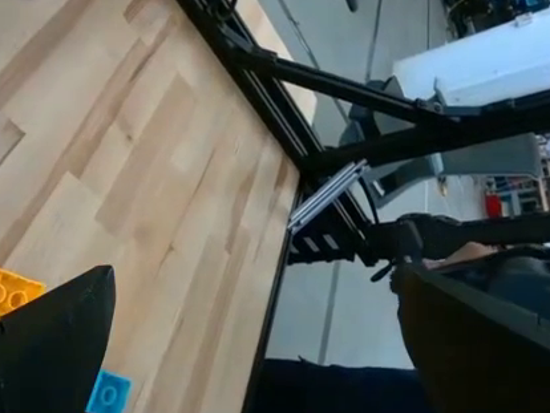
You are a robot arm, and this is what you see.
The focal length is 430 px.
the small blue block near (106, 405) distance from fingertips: 27.6 centimeters
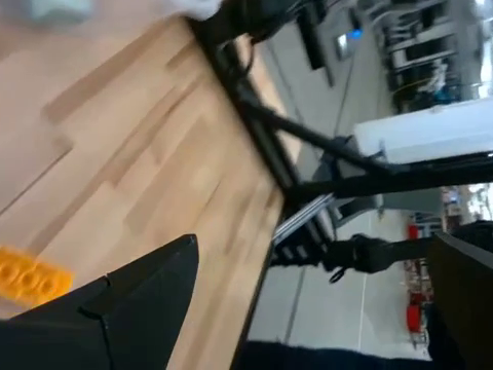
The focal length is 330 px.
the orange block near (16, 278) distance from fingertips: 25.7 centimeters
